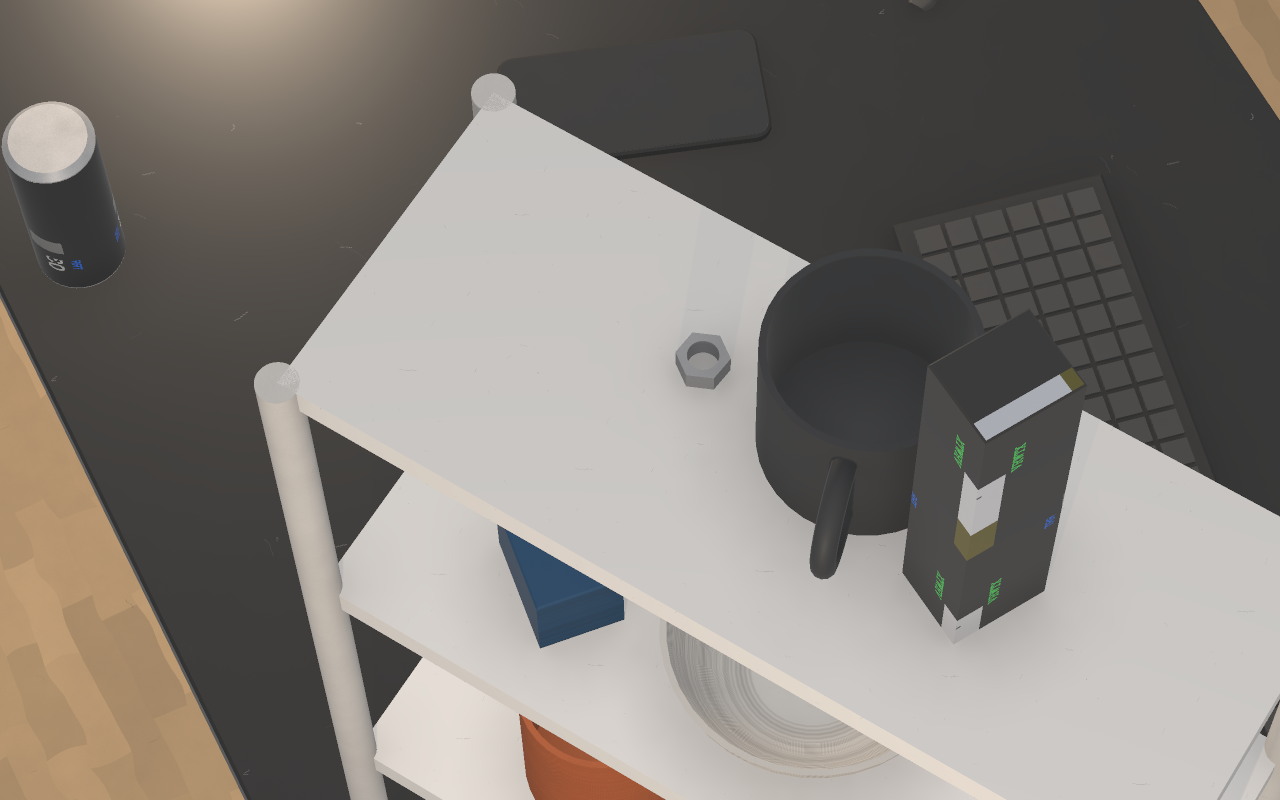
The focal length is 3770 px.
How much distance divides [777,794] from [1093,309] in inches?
25.07

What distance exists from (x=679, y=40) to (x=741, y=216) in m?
0.124

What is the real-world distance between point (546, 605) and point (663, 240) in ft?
0.626

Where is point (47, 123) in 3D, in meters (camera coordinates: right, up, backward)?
(-0.334, 0.156, -2.129)

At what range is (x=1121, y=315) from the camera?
2198mm

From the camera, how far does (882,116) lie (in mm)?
2279

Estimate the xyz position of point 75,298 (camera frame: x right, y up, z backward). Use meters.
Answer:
(-0.334, 0.060, -2.231)

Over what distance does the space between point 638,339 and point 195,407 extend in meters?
0.734

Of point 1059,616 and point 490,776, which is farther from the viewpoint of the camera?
point 490,776

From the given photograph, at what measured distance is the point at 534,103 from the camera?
7.470ft

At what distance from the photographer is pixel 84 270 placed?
87.06 inches

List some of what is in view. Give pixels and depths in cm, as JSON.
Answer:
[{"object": "can", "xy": [64, 194], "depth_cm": 213.1}, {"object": "nut", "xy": [703, 346], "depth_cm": 150.4}]

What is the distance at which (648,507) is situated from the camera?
58.22 inches

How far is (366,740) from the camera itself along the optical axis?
1.840 meters

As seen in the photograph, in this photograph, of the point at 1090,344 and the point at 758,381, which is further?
the point at 1090,344

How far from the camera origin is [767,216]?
2250 millimetres

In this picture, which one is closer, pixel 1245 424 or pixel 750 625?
pixel 750 625

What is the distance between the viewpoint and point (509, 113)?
155.9 centimetres
